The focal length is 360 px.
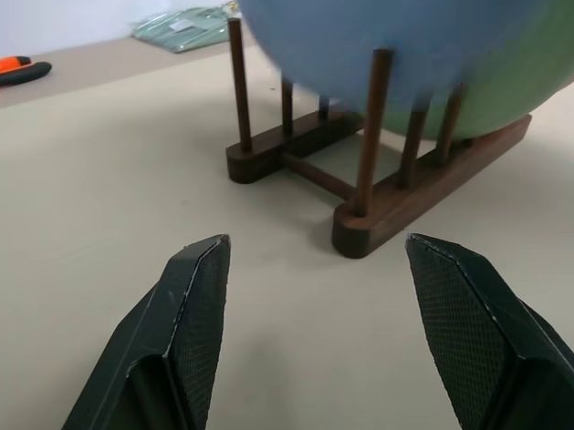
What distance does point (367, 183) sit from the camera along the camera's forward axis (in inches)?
6.71

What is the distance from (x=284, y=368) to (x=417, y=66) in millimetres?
126

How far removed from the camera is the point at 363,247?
0.179 metres

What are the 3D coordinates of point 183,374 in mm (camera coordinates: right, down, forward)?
(-18, 28, 62)

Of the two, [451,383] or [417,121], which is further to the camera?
[417,121]

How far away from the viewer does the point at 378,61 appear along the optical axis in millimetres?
136

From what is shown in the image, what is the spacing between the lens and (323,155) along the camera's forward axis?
271 millimetres

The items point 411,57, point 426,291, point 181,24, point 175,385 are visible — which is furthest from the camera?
point 181,24

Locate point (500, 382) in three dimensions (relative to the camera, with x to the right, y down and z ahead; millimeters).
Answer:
(36, 29, 61)

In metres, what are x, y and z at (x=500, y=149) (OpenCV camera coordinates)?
(0.157, -0.048, 0.263)

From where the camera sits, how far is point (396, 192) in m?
0.197

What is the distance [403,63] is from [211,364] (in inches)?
5.19

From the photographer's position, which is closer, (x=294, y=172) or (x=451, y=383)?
(x=451, y=383)

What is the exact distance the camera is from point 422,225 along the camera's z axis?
0.682ft

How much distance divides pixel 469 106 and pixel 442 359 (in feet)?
0.542

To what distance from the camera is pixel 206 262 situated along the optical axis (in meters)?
0.080

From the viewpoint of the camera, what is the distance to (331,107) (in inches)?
11.38

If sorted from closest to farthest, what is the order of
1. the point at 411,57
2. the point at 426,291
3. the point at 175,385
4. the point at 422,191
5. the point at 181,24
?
the point at 175,385 → the point at 426,291 → the point at 411,57 → the point at 422,191 → the point at 181,24

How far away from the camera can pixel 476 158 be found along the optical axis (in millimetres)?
238

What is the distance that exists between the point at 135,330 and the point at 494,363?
63mm

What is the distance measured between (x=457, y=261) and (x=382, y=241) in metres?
0.114

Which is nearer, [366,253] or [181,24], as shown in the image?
[366,253]

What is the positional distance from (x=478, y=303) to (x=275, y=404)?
74 millimetres
